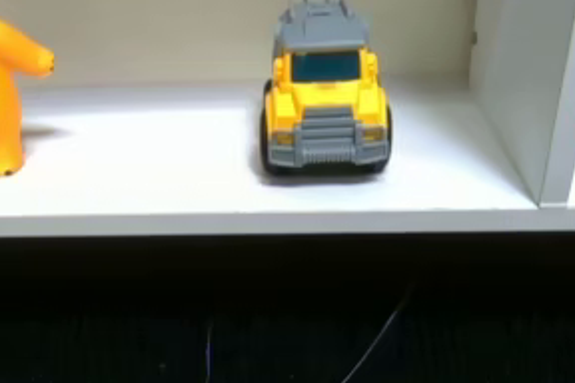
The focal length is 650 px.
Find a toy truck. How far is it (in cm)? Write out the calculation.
Position in the image: (328, 116)
Edge pixels: (266, 86), (382, 86)
Apparent size = 382 − 266 = 116 px
Physical size ≈ 5.4 cm
Depth = focal length × physical size / apparent size = 650 × 5.4 / 116 = 30.3 cm
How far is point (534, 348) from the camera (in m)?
0.348
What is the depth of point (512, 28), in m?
0.327
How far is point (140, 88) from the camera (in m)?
0.461
